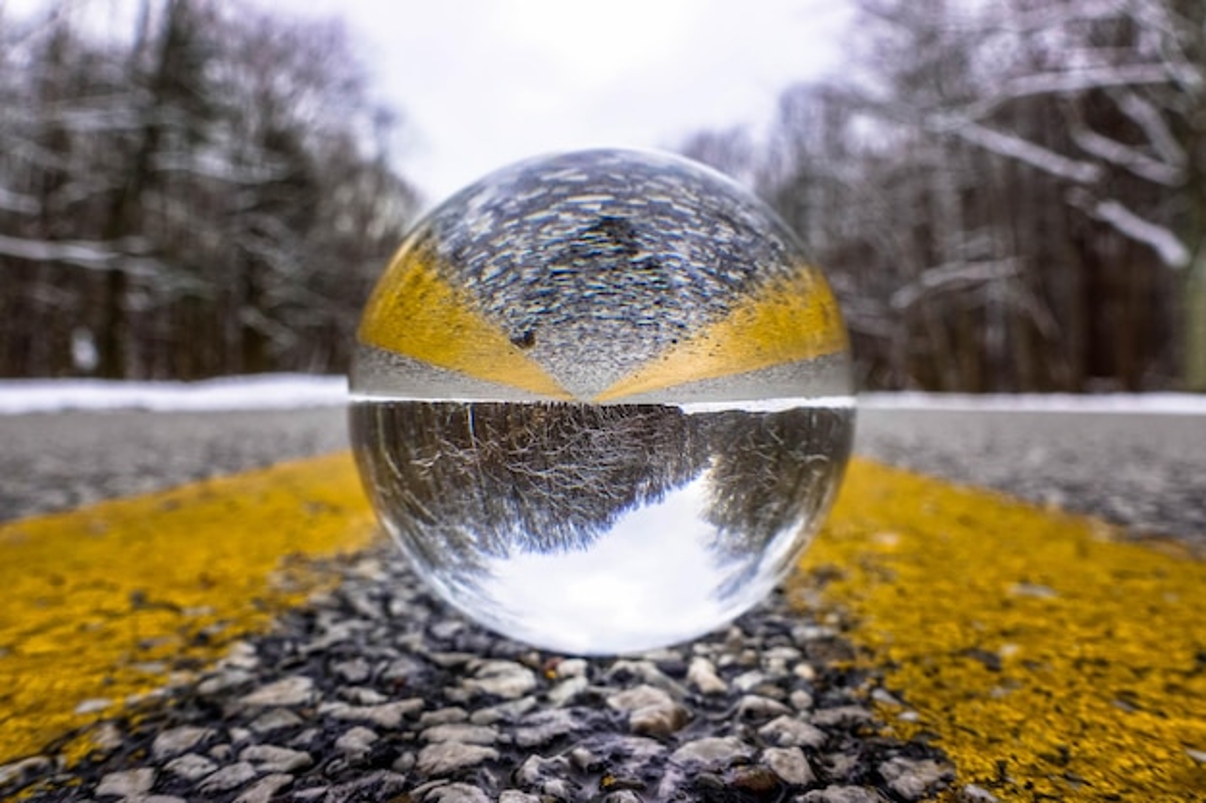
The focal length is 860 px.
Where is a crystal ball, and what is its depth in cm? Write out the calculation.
Pixel: (600, 401)
Edges: (596, 651), (607, 151)
Span in pixels = sqrt((607 - 596)**2 + (651 - 151)**2) = 500 px
Actual span ~ 7.8 cm
Distance from the camera = focal length * actual span / span in pixels = 860 * 7.8 / 500 = 13.4 cm
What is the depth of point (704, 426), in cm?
12.9
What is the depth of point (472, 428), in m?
0.129
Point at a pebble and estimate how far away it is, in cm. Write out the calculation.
Pixel: (372, 711)
Edges: (318, 711), (420, 709)
Span in pixels = sqrt((420 - 318)**2 + (711 - 709)**2) = 102 px
Actual span ~ 1.5 cm
Distance from the camera = focal length * actual span / span in pixels = 860 * 1.5 / 102 = 12.6 cm
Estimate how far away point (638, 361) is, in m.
0.128
